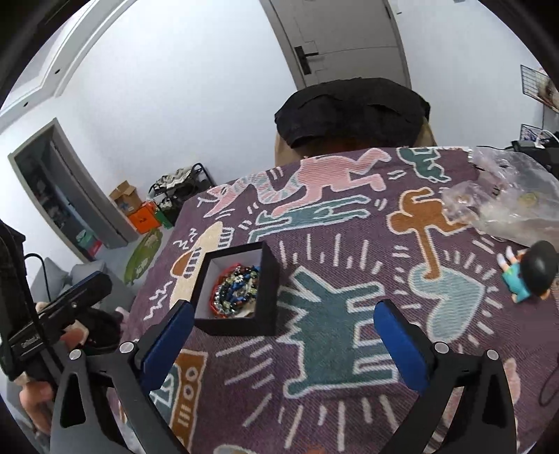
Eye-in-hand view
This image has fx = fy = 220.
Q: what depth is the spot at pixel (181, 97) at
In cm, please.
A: 133.3 centimeters, roughly.
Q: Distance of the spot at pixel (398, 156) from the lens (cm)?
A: Maybe 38.8 centimeters.
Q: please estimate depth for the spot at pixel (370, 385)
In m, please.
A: 0.172 meters from the camera.
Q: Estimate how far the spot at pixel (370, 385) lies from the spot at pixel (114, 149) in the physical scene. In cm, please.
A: About 267.5 centimeters.
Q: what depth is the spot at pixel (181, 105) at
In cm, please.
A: Depth: 138.8 centimeters.
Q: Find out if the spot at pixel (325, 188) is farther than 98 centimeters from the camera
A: no
